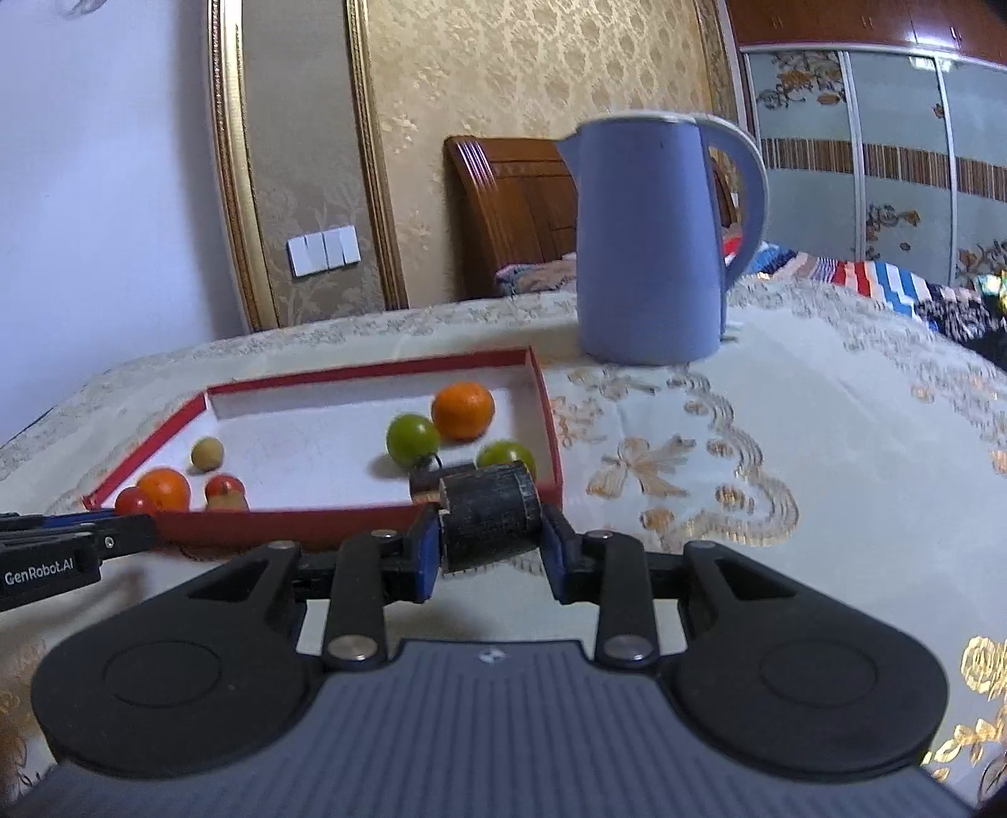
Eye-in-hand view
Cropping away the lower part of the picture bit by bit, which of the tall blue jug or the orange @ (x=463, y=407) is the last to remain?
The tall blue jug
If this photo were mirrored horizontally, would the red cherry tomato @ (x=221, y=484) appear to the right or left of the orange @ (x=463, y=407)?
Right
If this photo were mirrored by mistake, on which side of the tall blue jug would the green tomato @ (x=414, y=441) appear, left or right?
Right
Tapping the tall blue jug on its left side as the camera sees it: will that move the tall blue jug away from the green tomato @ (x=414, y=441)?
Yes
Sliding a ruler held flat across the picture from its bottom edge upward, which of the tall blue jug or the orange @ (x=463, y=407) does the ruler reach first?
The orange
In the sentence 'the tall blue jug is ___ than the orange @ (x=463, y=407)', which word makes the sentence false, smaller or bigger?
Smaller
